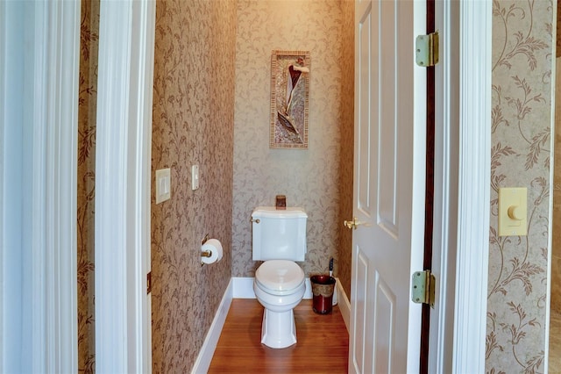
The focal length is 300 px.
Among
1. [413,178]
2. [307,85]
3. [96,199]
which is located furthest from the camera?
[307,85]

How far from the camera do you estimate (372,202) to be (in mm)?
1289

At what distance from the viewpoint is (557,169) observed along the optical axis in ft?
7.36

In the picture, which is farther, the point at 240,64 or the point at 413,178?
the point at 240,64

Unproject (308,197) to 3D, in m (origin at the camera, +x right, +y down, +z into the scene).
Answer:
(0.25, 0.09, 2.70)

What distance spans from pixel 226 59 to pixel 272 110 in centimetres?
58

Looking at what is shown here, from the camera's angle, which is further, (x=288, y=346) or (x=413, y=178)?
(x=288, y=346)

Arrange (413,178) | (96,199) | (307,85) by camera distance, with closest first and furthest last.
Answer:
(96,199) → (413,178) → (307,85)

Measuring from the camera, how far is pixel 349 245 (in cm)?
229

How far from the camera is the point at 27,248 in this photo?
583 millimetres

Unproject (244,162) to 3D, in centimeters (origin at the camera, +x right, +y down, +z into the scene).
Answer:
(-31, -21, 270)

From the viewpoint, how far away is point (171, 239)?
1.21 m

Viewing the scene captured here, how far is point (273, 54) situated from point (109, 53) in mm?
2134

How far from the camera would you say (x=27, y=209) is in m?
0.58

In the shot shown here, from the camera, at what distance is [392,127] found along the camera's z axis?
1074 mm

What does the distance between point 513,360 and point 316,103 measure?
2.22 m

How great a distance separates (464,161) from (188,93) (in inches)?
44.7

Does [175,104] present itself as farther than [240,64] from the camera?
No

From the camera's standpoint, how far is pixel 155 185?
3.41 ft

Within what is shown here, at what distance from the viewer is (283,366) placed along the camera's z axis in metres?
1.83

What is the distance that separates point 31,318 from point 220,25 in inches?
76.8

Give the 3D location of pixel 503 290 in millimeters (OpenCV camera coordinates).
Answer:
(587, 271, 800)

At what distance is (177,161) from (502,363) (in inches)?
49.6
